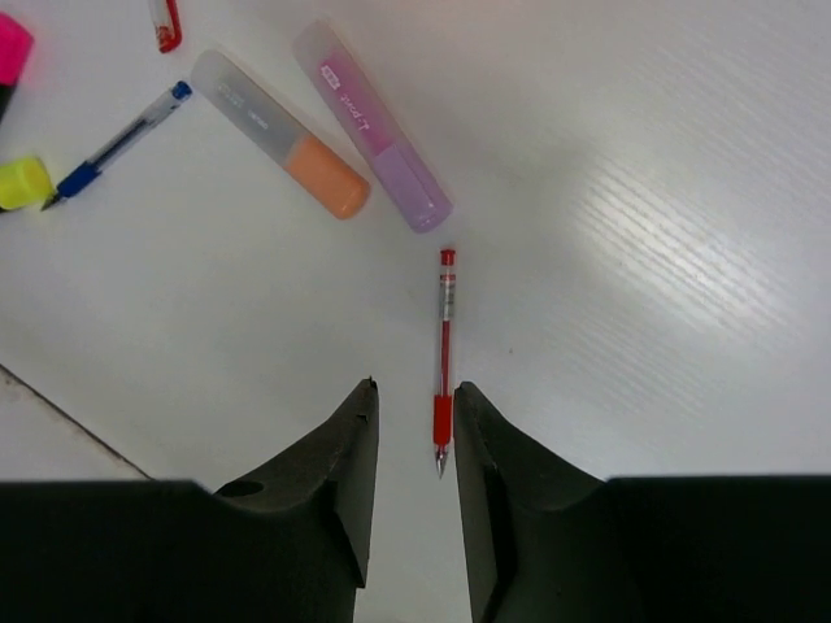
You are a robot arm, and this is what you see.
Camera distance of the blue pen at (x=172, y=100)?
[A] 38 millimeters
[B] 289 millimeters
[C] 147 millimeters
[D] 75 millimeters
B
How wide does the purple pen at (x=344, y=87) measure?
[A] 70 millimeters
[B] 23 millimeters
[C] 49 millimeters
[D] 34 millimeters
B
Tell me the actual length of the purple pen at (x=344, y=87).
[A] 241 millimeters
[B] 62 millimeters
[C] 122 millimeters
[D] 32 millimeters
C
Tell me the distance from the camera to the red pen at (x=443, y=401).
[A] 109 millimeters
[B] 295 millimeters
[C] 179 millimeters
B
